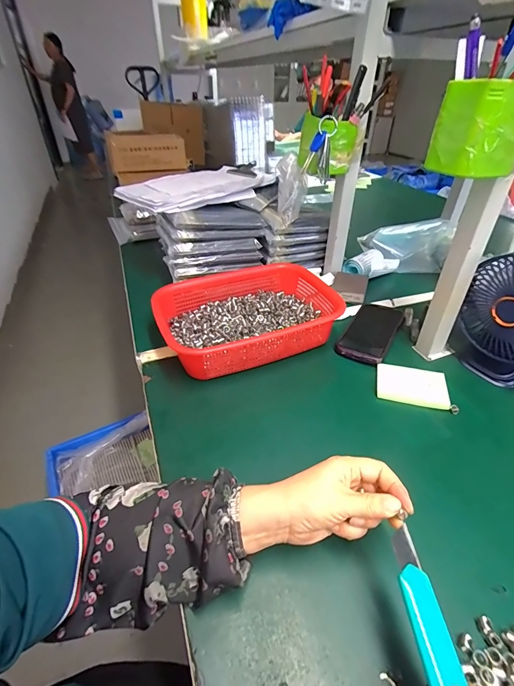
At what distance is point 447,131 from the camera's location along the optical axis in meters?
0.347

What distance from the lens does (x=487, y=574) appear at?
31.2 cm

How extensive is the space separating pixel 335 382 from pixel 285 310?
0.172m

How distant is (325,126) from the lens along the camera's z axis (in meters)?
0.542

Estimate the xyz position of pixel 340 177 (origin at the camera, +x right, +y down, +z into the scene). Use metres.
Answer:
(0.158, -0.313, 0.630)

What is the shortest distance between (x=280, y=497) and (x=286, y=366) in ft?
0.860

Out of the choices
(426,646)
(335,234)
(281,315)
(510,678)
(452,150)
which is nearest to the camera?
(426,646)

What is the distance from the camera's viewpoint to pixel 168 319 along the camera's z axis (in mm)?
600

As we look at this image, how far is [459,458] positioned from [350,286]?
397 millimetres

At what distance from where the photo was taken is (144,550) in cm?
28.5

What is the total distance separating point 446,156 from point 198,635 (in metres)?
0.505

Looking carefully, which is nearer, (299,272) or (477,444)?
(477,444)

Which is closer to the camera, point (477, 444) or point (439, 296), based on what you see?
point (477, 444)

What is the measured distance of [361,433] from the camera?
0.435 m

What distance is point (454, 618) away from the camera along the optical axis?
28.2cm

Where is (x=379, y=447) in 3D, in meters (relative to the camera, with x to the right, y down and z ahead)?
(0.152, 0.129, 0.419)

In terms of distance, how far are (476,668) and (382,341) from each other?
386mm

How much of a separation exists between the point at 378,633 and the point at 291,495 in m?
0.128

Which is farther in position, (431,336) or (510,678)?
(431,336)

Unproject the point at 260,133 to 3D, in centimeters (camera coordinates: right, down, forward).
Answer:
(2.0, -103.5, 165.9)

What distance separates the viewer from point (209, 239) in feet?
2.197

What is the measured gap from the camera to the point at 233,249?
0.700m

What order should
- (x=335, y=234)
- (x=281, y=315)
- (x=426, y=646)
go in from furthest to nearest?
(x=335, y=234) > (x=281, y=315) > (x=426, y=646)
